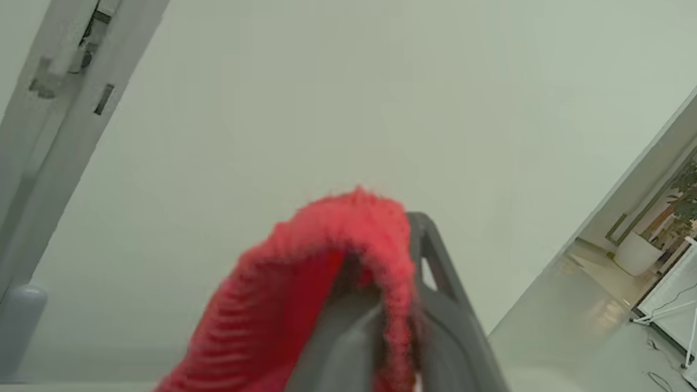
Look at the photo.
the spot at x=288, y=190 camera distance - 0.677 metres
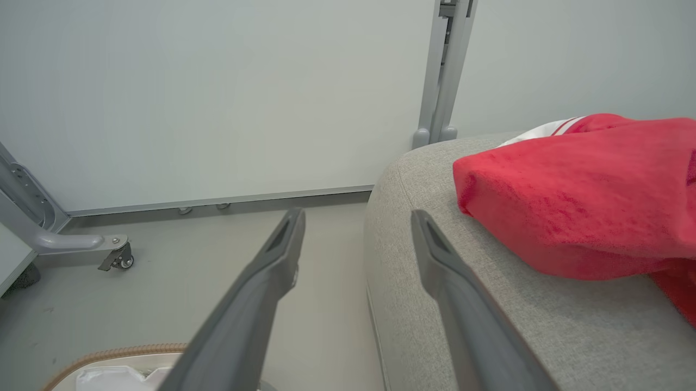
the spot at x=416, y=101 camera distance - 0.592 metres
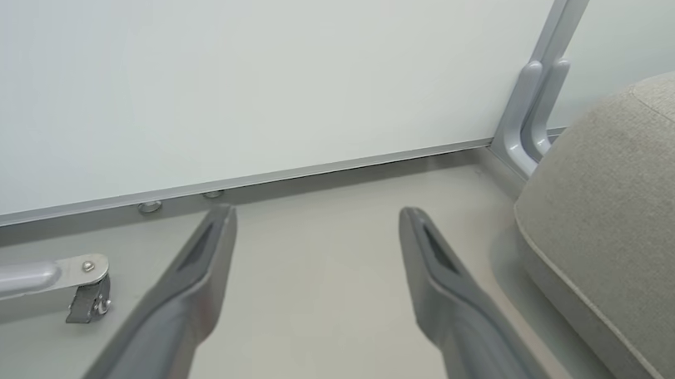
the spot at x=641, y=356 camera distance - 0.443 metres
